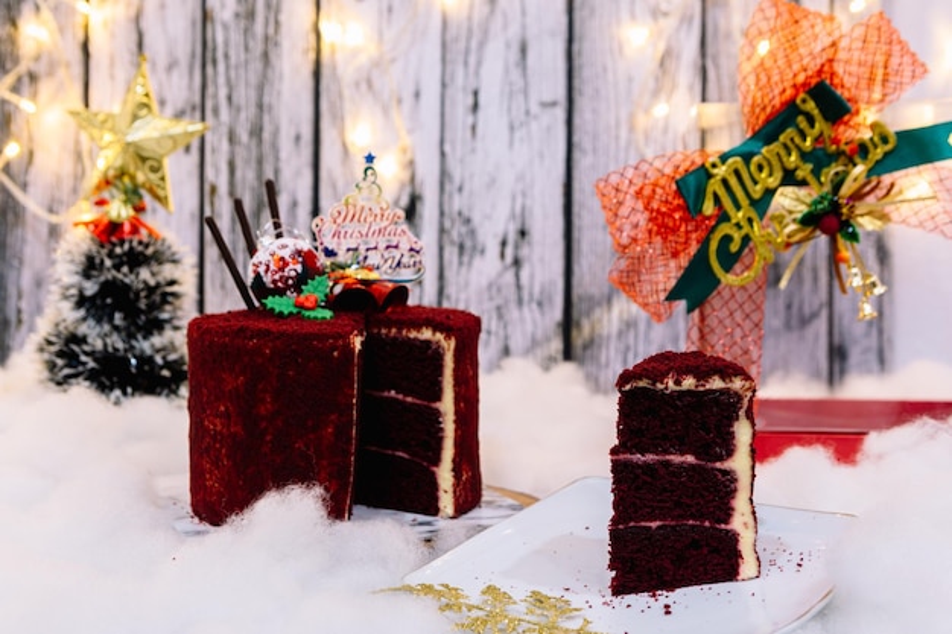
- I need the length of the black and silver tinsel tree at <120, 262>. Report lengths in centimetres. Round it. Answer in JSON.
- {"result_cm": 22}
- How long is the red velvet cake at <335, 411>, in centimetres? Round it. Answer in JSON.
- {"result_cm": 16}
- I'd like to know which is nearer the camera: the black and silver tinsel tree at <120, 262> or the red velvet cake at <335, 411>. Answer in JSON.
- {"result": "red velvet cake"}
- I'm trying to tell which is farther from the camera, the slice of red velvet cake at <682, 475> or the chocolate stick at <230, 262>. Answer in JSON.
- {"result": "chocolate stick"}
- What would a ruler say the slice of red velvet cake at <682, 475> is, lengthwise, in centimetres? Round it. Answer in JSON.
- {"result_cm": 11}
- Measured side to side, is the gold star ornament larger than 20 cm? Answer in JSON.
- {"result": false}
